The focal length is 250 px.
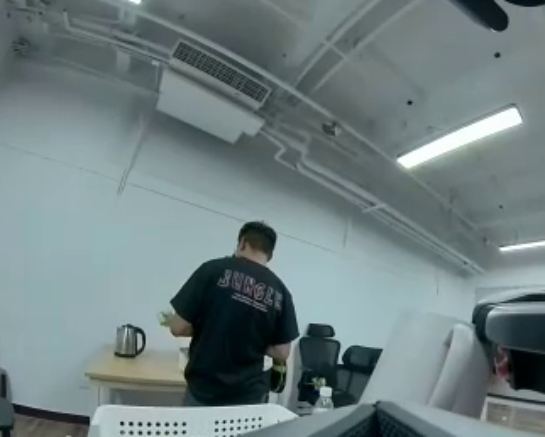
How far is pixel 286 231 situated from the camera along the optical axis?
321.5cm

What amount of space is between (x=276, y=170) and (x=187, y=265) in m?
1.552

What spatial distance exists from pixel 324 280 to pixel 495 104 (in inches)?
119.65

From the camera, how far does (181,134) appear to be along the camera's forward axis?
2.997 metres

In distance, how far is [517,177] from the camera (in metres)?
2.894

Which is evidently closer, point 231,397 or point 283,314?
point 231,397

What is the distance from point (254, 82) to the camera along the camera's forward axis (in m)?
2.329

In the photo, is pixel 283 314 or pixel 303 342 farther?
pixel 303 342

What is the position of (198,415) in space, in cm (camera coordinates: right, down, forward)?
(-17.3, 36.4, 43.1)

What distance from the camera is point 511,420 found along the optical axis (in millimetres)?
1325

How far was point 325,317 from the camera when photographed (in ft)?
10.091

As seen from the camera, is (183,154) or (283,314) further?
(183,154)

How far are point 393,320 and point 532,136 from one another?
3.452 metres

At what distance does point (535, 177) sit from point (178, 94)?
192.96 inches

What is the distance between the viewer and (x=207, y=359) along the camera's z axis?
101.8cm

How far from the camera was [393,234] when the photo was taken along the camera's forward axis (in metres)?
3.989

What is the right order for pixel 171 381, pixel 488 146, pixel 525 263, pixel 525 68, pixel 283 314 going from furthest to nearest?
1. pixel 525 263
2. pixel 488 146
3. pixel 525 68
4. pixel 171 381
5. pixel 283 314

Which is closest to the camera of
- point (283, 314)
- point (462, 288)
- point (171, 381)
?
point (283, 314)

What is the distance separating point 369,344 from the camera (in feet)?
10.486

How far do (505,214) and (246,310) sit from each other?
529.1 centimetres

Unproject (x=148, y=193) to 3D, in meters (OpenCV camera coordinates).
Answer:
(-1.248, -0.268, 2.715)

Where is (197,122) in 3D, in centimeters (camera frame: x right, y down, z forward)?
(-80.0, -98.1, 280.4)

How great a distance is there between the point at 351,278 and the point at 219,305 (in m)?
2.695
